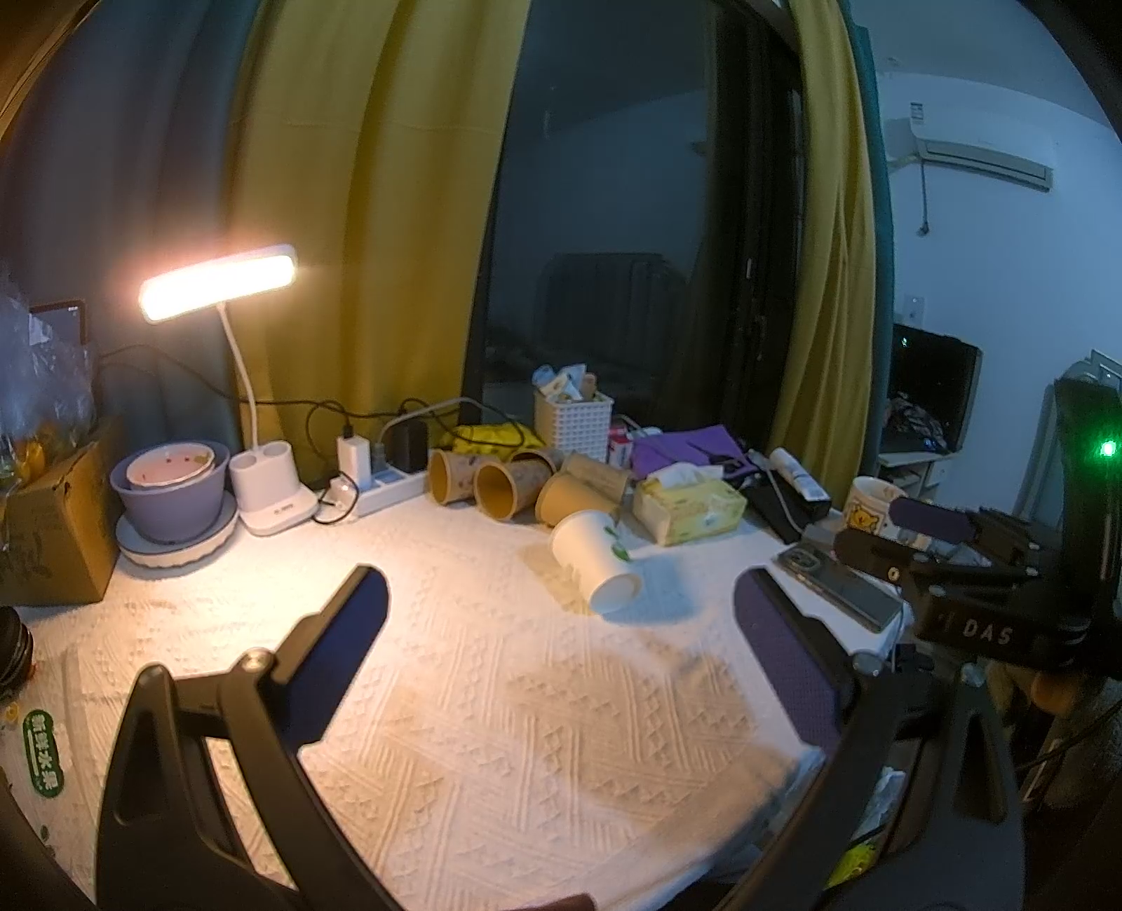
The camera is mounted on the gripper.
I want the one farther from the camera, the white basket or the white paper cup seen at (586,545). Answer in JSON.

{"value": "white basket"}

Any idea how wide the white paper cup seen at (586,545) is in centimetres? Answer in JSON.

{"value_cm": 5.3}

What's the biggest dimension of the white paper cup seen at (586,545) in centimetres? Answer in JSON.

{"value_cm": 10.0}

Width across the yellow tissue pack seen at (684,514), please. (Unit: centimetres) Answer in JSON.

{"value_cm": 6.9}

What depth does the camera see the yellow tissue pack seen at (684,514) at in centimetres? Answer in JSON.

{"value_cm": 48.1}

